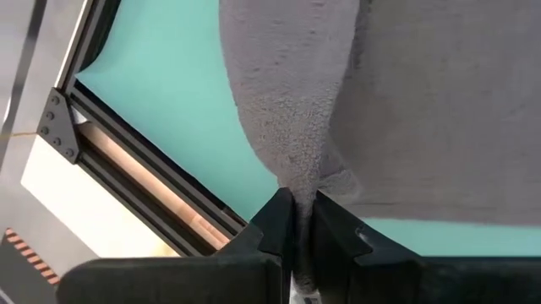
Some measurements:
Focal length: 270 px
Input: How far into the scene is the point at (255, 225), counting from the camera?
A) 126 millimeters
B) 74 millimeters
Output: B)
Input: How far into the scene is the point at (156, 152), counting from the camera?
A) 71 millimeters
B) 283 millimeters
C) 142 millimeters
D) 36 millimeters
Output: B)
Input: How far into the scene is the point at (208, 280), counting from the camera?
A) 23 millimeters
B) 36 millimeters
C) 14 millimeters
Output: B)
Input: How far into the scene is the point at (188, 99), counting from the camera?
A) 113 millimeters
B) 278 millimeters
C) 177 millimeters
Output: B)
